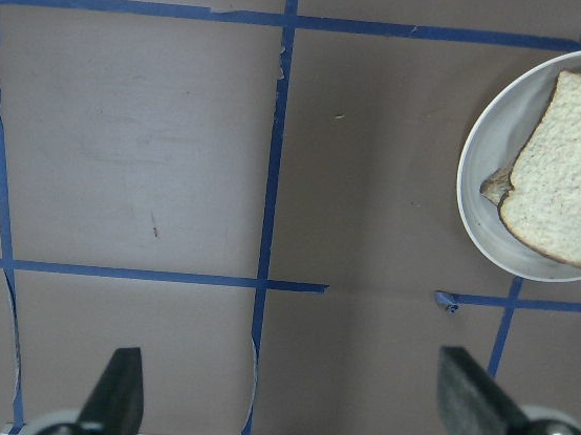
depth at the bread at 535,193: 396 mm
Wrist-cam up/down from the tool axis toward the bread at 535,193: up
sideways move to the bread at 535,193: 220 mm right
